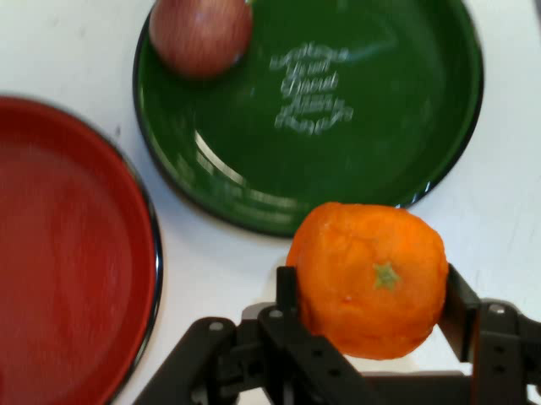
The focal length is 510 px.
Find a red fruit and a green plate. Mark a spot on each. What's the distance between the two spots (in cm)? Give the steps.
Red fruit: at (200, 35), depth ≈ 31.7 cm
Green plate: at (396, 152), depth ≈ 34.5 cm
Offset across the image ≈ 14.6 cm
Depth offset = 34.5 - 31.7 = 2.8 cm
Total distance = sqrt(offset across the image^2 + depth offset^2) = sqrt(14.6^2 + 2.8^2) = 14.9 cm
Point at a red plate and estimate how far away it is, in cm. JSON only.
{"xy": [68, 270], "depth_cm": 35.0}
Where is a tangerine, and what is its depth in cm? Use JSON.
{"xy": [370, 281], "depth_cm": 15.4}
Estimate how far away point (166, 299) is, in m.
0.344
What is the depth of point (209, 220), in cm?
35.2
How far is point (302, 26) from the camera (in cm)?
36.9
